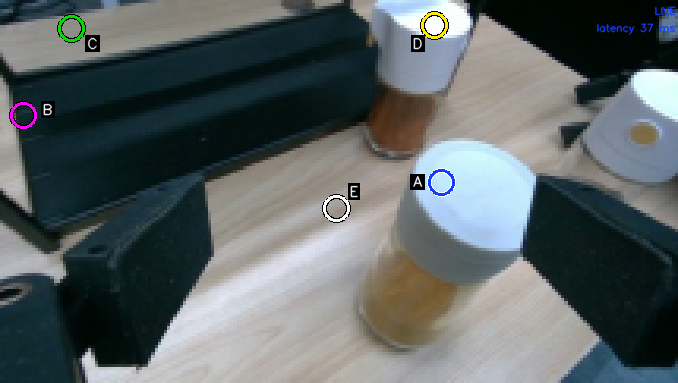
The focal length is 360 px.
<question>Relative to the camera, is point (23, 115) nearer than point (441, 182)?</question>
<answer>No</answer>
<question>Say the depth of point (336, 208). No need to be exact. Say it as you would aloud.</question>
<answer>Three hundred millimetres</answer>
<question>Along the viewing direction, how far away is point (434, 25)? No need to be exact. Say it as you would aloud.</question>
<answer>Two hundred forty-one millimetres</answer>
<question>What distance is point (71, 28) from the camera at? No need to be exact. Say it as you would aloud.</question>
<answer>Four hundred twenty-one millimetres</answer>
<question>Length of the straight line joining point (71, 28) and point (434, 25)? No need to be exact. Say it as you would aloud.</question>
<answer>Four hundred thirty-three millimetres</answer>
